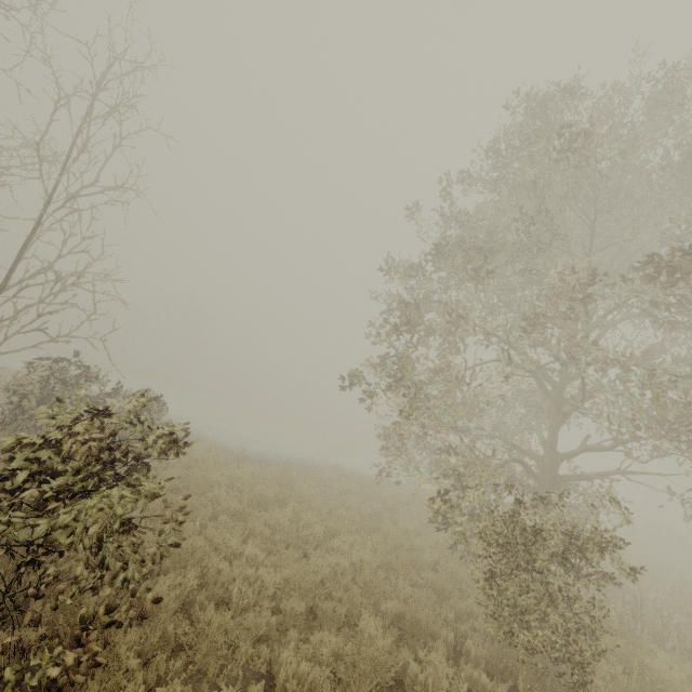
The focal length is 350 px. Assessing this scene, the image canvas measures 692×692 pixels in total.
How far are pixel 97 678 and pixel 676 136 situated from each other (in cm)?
1483

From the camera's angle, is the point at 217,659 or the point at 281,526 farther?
the point at 281,526

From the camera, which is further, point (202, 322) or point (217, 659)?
point (202, 322)

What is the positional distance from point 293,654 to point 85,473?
11.4 ft

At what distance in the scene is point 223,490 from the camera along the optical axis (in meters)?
9.26

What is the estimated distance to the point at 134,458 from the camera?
4.36m

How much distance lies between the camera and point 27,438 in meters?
3.57

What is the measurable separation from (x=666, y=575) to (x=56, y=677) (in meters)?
18.9

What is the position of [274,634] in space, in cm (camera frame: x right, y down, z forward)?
(-107, 429, 515)

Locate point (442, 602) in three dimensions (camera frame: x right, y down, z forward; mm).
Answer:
(1982, 5259, 7086)

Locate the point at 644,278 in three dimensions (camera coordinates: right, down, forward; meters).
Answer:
(6.66, -1.50, 7.70)

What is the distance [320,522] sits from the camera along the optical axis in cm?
890

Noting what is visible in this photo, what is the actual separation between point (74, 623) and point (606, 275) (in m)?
9.92

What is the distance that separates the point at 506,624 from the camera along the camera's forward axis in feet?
17.6

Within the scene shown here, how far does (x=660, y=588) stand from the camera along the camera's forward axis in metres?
11.5

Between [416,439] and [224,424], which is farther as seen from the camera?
[224,424]

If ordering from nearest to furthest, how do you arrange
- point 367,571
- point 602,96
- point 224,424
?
point 367,571 < point 602,96 < point 224,424

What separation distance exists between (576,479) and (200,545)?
10.00 m

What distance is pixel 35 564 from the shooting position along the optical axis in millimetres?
3783

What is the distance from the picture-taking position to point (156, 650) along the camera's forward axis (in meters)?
4.35

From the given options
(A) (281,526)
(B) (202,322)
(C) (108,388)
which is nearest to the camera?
(A) (281,526)

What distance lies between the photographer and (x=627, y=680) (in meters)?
6.21
